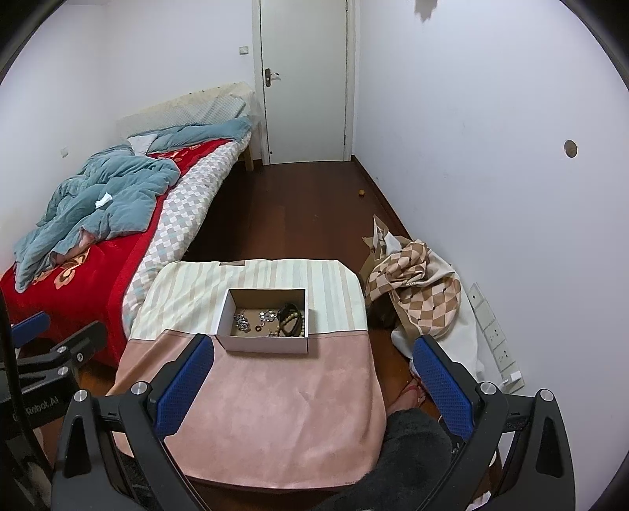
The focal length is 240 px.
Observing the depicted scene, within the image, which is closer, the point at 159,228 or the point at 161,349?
the point at 161,349

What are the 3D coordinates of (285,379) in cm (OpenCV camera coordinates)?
(-5.4, 21.9, 43.7)

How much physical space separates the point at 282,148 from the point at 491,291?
2.261 metres

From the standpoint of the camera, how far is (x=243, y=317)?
53.7 centimetres

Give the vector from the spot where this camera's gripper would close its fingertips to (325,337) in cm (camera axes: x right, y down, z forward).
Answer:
(2.6, 11.5, 37.5)

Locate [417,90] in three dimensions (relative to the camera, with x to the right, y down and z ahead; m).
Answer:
(0.541, -0.911, 0.922)

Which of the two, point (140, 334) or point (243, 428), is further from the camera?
point (140, 334)

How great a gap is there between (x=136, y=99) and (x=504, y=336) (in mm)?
3233

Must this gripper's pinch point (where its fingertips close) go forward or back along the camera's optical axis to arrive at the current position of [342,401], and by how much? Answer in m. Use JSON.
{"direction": "forward", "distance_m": 0.274}

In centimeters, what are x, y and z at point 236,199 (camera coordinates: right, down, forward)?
(-62.2, -54.7, 184.2)

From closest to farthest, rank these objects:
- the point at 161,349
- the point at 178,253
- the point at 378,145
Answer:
the point at 161,349 < the point at 178,253 < the point at 378,145

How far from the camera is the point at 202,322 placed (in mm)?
523

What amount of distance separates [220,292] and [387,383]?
0.697 m

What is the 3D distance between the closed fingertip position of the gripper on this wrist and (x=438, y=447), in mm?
362

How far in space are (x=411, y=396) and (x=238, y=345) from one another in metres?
0.633

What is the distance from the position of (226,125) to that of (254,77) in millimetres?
612

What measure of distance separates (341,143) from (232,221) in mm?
1445

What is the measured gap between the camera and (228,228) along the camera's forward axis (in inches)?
61.10

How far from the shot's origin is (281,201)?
179.9cm

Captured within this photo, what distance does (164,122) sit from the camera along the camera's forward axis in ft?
5.664

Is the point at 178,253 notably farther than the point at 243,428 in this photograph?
Yes

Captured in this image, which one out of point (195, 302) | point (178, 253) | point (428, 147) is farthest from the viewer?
point (428, 147)

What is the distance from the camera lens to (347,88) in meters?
1.847

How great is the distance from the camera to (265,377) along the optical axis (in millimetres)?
439

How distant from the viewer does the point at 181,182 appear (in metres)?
1.020

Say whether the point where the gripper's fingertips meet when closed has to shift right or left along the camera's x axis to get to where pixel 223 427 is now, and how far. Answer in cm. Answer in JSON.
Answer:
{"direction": "left", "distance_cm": 16.8}

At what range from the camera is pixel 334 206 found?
173.3 cm
